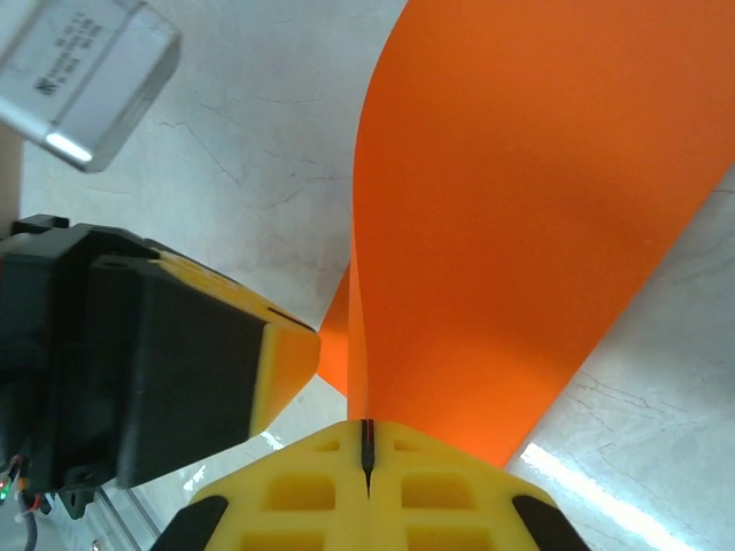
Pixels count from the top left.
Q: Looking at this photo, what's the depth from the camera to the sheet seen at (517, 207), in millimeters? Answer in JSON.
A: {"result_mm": 139}
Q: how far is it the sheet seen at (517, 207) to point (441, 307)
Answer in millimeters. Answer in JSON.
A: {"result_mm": 41}
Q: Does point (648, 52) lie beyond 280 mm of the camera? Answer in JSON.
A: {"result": false}
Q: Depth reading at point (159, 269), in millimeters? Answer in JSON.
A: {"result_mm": 122}
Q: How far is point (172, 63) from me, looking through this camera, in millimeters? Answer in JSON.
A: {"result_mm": 118}
